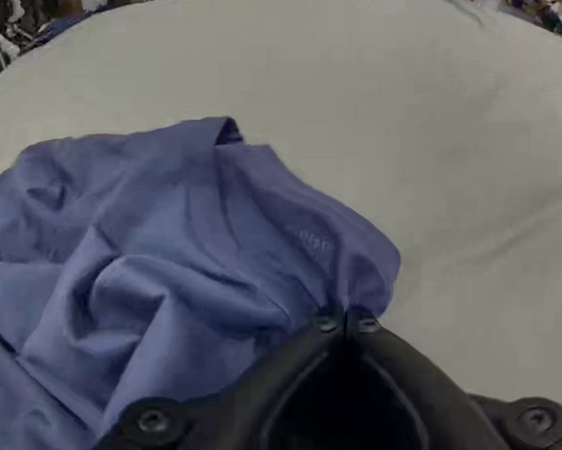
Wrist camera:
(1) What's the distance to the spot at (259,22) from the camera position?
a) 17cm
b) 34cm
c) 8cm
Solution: b) 34cm
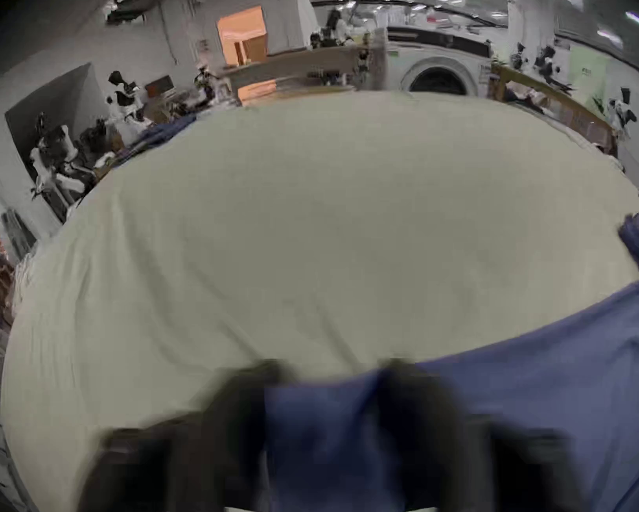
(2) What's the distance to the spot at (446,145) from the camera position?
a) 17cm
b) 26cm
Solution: b) 26cm
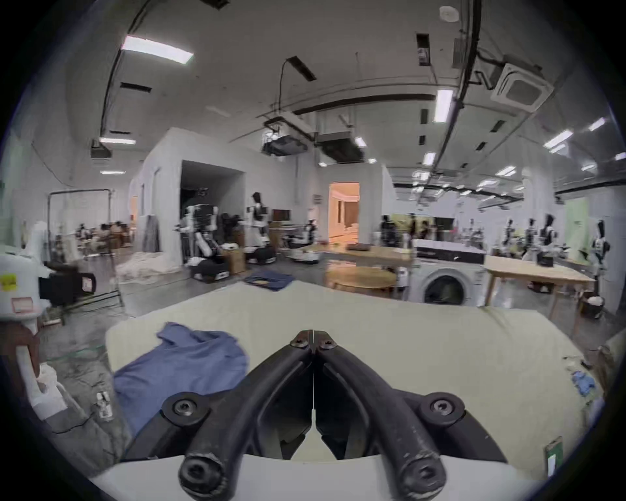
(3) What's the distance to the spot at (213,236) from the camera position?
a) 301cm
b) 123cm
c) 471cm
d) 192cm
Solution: a) 301cm
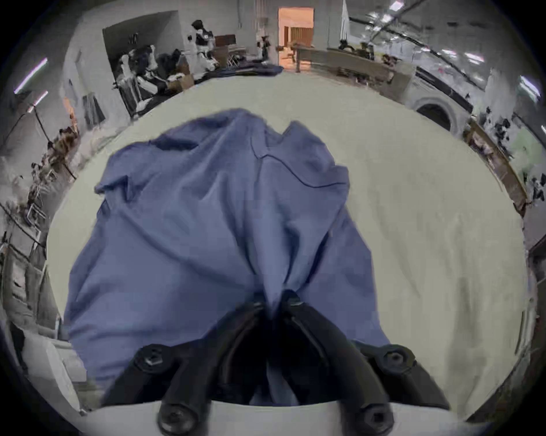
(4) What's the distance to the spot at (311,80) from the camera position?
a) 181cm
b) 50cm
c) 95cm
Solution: b) 50cm
